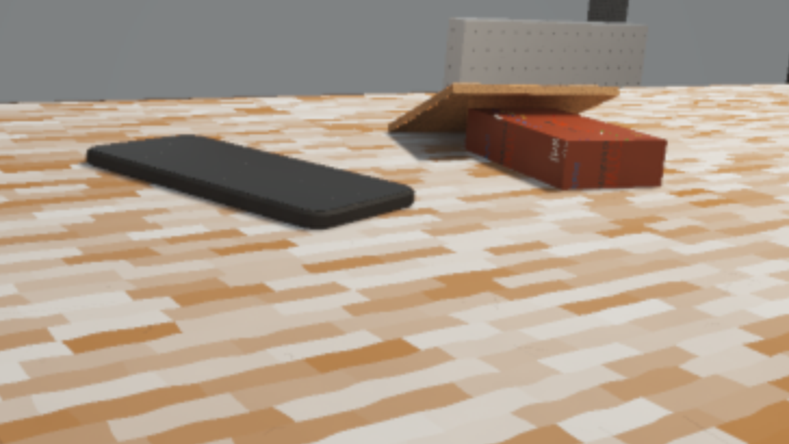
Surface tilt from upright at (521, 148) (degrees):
0
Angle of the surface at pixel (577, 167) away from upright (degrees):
0
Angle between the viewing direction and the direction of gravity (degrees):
75
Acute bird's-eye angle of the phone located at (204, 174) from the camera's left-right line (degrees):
36
